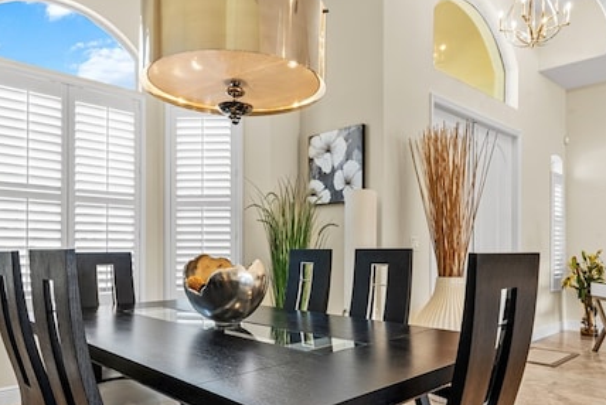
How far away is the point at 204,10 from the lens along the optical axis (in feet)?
4.97

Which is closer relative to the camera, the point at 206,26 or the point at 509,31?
the point at 206,26

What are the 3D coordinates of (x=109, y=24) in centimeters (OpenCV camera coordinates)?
(-151, -138, 386)

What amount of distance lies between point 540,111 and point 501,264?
5.39 metres

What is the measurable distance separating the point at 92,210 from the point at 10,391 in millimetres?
1346

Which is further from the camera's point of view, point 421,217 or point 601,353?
point 601,353

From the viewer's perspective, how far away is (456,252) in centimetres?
359

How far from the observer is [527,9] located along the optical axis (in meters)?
4.28

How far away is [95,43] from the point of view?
3.83m

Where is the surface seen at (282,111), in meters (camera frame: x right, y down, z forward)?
(-0.09, -0.38, 2.04)

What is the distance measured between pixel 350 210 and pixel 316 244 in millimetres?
610

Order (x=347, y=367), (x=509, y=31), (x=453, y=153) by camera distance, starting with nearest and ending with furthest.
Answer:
(x=347, y=367)
(x=453, y=153)
(x=509, y=31)

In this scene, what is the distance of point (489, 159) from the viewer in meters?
4.81

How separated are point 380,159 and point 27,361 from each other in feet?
8.75

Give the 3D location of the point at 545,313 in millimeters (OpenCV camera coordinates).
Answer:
(2926, 1346, 5817)

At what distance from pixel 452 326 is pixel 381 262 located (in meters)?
1.31

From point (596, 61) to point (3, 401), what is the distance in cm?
643

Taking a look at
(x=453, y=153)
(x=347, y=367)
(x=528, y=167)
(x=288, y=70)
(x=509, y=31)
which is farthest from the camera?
(x=528, y=167)

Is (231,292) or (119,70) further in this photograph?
(119,70)

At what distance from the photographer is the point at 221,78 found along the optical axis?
1.84m

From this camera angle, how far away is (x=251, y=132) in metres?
4.19

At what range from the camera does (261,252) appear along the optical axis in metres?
4.09

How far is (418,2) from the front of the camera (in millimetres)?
4112
